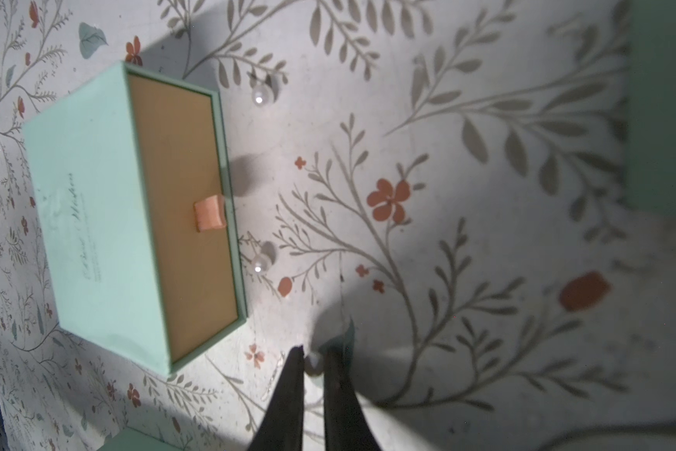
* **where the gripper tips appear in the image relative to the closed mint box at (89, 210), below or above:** Below
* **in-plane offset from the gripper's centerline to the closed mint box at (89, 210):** Left by 9 cm / up by 5 cm
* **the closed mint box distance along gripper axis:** 2 cm
